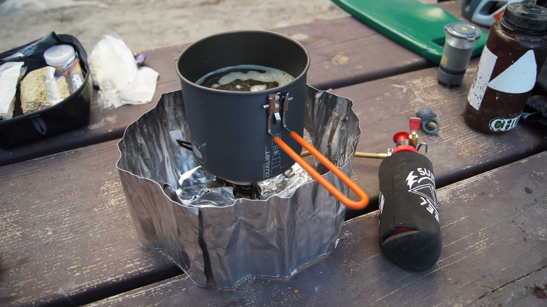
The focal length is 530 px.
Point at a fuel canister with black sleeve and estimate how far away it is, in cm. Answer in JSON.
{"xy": [409, 206], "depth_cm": 54.8}
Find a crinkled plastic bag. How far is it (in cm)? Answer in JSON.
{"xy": [120, 75], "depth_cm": 83.1}
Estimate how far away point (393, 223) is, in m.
0.541
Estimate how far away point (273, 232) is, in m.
0.533
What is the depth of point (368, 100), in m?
0.818
